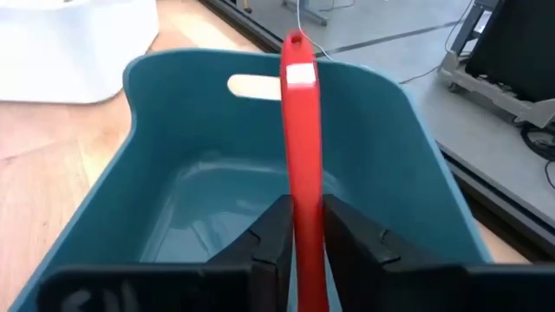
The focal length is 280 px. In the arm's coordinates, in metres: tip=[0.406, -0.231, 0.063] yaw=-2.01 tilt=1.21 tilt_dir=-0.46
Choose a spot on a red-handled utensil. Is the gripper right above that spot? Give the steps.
Red-handled utensil: at (299, 130)
Going straight down, the gripper lands at: (305, 205)
Gap right in the image ≈ -0.005 m
Gap up in the image ≈ 0.005 m
Image right, in the arm's axes = (cos(yaw), sin(yaw)) = (cos(-2.01), sin(-2.01)) = (-0.425, -0.905)
Image up, in the arm's axes = (-sin(yaw), cos(yaw)) = (0.905, -0.425)
Move = gap right · image right + gap up · image up = -0.005 · (-0.425, -0.905) + 0.005 · (0.905, -0.425) = (0.007, 0.002) m
New position = tip + move = (0.406, -0.231) + (0.007, 0.002) = (0.413, -0.229) m
Distance to move = √(0.007² + 0.002²) = 0.007 m
Lined up (within 0.02 m)? 0.007 < 0.02, so yes
